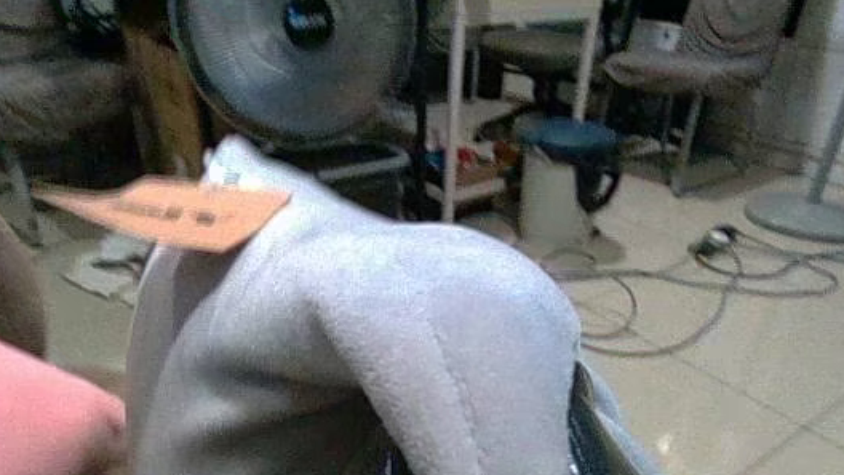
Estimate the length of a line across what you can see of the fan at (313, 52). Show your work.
Real size ~ 43.7 cm
Edges: (181, 52), (413, 52)
Size in the image = 413 - 181 = 232 px
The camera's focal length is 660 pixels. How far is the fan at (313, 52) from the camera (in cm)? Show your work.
Depth = focal length * real size / size in the image = 660 * 43.7 / 232 = 124.3 cm
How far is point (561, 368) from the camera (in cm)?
6.8
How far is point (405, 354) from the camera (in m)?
0.066
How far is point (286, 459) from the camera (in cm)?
9.4
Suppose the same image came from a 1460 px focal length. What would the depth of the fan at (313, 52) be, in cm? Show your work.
Depth = focal length * real size / size in the image = 1460 * 43.7 / 232 = 275.0 cm
